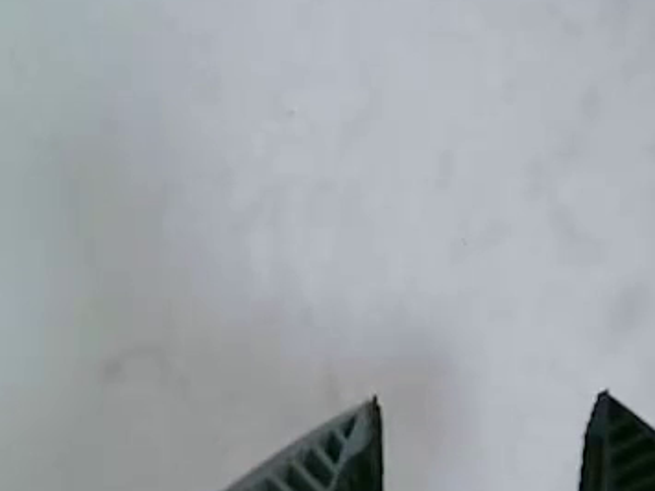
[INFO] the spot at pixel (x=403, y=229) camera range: 18 cm
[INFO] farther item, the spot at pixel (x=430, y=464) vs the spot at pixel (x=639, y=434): The spot at pixel (x=430, y=464)
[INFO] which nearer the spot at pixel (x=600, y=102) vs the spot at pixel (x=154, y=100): The spot at pixel (x=600, y=102)
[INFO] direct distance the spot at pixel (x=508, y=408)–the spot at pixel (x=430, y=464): 2 cm
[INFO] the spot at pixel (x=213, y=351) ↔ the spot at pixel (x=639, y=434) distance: 10 cm
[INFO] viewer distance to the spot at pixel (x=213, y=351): 19 cm
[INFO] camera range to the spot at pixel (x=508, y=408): 17 cm
